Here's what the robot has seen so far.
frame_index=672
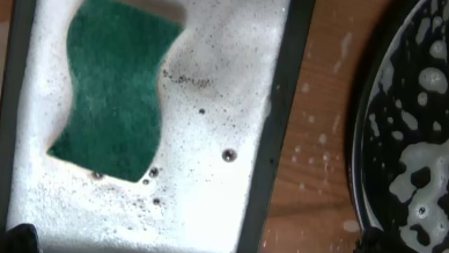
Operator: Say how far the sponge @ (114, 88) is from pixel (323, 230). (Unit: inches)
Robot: approx. 8.3 in
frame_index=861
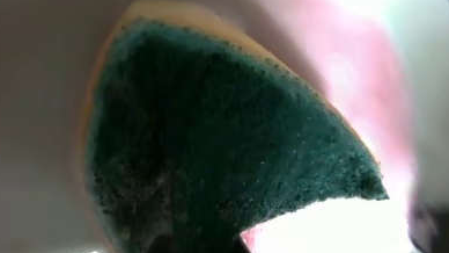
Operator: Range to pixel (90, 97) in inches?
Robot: approx. 3.6 in
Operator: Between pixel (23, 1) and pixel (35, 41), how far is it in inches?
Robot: approx. 0.4 in
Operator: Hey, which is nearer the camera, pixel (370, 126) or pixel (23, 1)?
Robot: pixel (23, 1)
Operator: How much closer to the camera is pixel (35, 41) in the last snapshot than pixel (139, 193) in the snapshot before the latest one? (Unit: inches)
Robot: 8.0 in
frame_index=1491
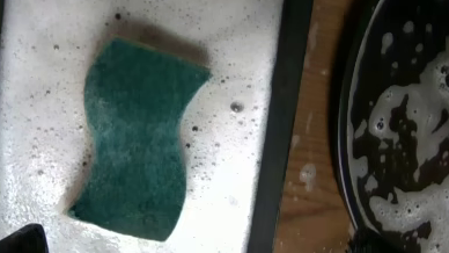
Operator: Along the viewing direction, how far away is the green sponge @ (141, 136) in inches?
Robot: approx. 8.9 in
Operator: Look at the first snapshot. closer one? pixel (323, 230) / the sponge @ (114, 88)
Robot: the sponge @ (114, 88)
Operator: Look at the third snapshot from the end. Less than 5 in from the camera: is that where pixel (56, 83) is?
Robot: no
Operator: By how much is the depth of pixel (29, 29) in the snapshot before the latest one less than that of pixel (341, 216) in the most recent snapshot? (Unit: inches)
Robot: 8.9 in
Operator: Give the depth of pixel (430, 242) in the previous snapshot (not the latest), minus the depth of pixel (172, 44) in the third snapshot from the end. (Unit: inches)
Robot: -5.2 in
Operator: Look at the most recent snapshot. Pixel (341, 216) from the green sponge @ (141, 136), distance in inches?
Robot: approx. 6.9 in
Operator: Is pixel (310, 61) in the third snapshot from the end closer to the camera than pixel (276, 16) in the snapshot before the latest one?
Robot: no
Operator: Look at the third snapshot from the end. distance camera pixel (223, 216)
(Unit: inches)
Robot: approx. 11.9 in
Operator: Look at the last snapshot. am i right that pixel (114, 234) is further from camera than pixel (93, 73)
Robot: yes
